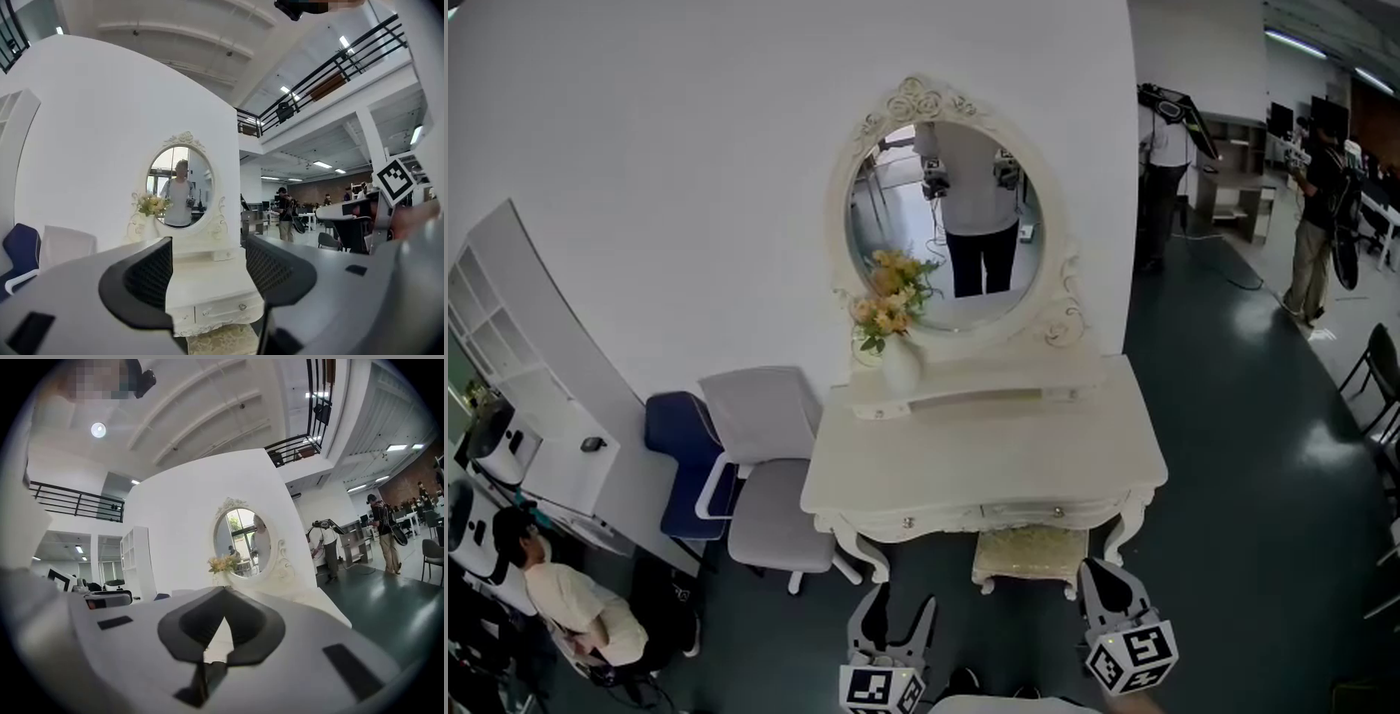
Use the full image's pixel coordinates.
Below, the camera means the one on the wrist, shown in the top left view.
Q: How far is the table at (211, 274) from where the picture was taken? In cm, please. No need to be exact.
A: Around 51 centimeters
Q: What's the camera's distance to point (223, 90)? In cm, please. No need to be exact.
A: Around 486 centimeters
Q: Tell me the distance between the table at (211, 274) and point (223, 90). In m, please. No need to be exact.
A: Around 6.19 meters
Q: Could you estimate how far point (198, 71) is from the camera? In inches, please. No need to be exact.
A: Around 156 inches
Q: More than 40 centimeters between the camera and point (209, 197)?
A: Yep
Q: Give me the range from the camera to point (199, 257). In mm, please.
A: Around 704 millimeters
